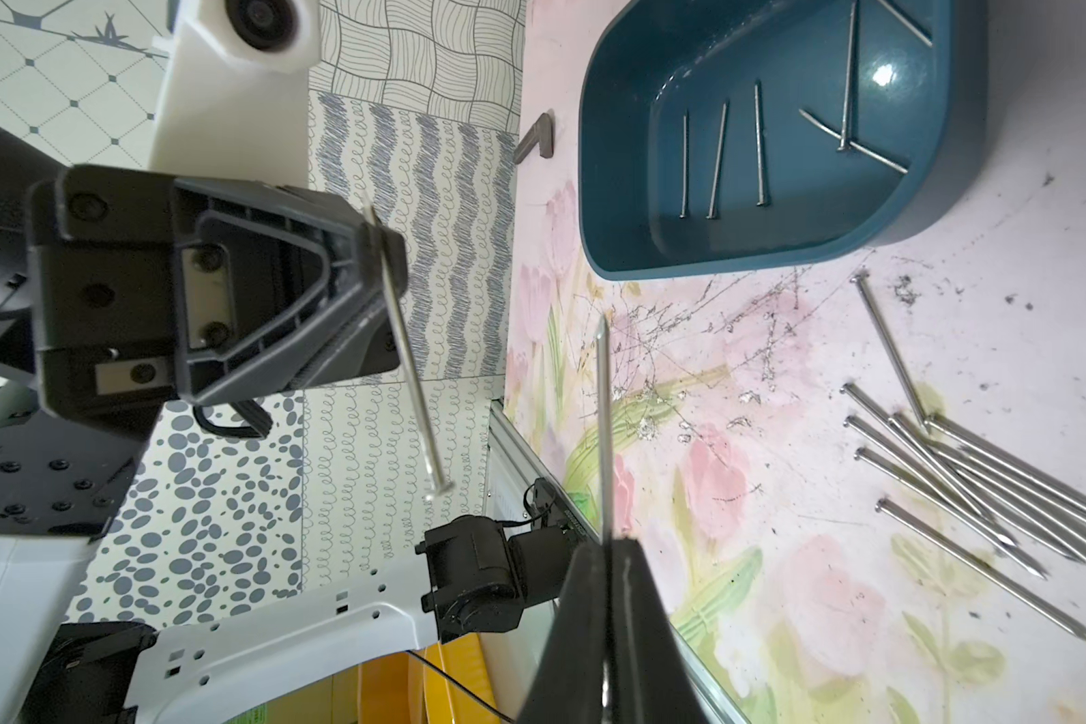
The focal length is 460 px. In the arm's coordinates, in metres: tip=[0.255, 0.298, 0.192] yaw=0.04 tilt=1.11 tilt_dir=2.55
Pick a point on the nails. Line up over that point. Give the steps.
Nails: at (981, 486)
Where the gripper would land: (980, 464)
Error right in the picture ~ 0.000 m
Error up in the picture ~ -0.008 m
Picture right, in the arm's axes = (cos(yaw), sin(yaw)) = (cos(0.04), sin(0.04)) = (0.999, 0.040)
Picture up, in the arm's axes = (-sin(yaw), cos(yaw)) = (-0.040, 0.999)
Move = error right * picture right + error up * picture up = 0.000 * (0.999, 0.040) + (-0.008) * (-0.040, 0.999) = (0.000, -0.008) m
Target = tip + move = (0.255, 0.298) + (0.000, -0.008) = (0.255, 0.290) m
Length of the move = sqrt(0.000**2 + (-0.008)**2) = 0.008 m
Lined up before moving (within 0.02 m)? 0.008 < 0.02, so yes
